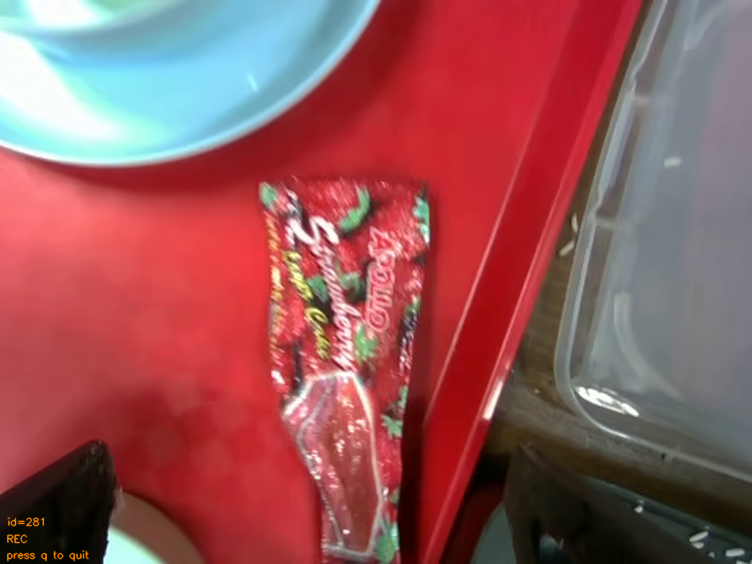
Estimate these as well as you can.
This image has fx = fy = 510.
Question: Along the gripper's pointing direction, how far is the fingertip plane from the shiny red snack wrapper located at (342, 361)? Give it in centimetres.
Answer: about 7.4cm

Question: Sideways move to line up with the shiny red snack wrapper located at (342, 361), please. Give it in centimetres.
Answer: right by 1.1cm

